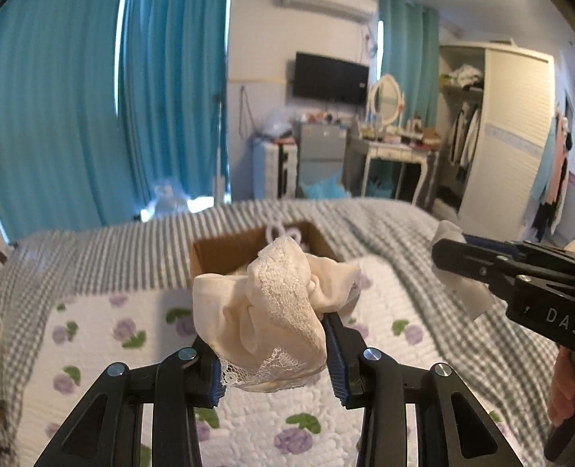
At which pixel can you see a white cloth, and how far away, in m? (x=462, y=285), 0.12 metres
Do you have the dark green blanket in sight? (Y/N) N.
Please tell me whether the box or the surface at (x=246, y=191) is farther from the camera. surface at (x=246, y=191)
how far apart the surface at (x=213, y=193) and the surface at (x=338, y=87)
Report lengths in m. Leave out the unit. 1.51
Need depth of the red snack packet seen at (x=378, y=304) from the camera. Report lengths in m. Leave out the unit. No red snack packet in this image.
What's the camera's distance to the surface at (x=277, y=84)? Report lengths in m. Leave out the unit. 1.84
